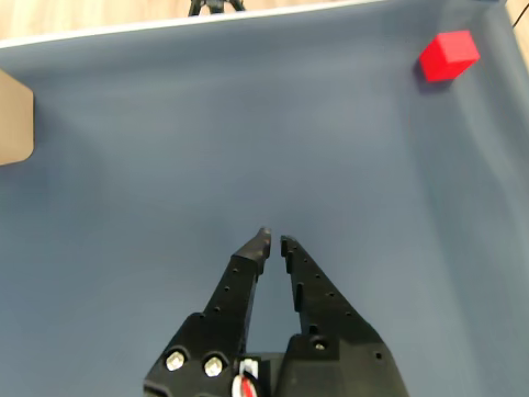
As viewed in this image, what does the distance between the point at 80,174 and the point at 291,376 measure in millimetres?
251

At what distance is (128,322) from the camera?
0.761 ft

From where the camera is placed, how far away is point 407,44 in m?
0.274

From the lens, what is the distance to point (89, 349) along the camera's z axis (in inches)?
9.00

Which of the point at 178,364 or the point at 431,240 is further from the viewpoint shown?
the point at 431,240

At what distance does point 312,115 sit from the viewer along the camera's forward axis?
260 millimetres

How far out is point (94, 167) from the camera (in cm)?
24.5

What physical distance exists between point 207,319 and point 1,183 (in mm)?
270

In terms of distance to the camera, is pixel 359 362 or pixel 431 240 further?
pixel 431 240

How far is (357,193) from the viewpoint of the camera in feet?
0.830

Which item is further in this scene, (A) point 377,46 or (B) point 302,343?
(A) point 377,46

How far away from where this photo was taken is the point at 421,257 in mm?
247

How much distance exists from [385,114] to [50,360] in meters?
0.365

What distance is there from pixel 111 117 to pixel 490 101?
380 millimetres

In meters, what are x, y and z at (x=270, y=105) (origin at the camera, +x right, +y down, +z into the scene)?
(0.006, -0.092, 0.261)

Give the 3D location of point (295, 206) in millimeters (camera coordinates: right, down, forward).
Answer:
(29, 7, 250)

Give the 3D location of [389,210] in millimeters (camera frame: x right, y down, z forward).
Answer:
(116, 11, 252)

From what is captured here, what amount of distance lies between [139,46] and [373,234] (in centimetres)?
29.4

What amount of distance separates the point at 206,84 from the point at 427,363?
31.4 cm

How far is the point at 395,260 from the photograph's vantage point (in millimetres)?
246

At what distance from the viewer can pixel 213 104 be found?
0.850 feet
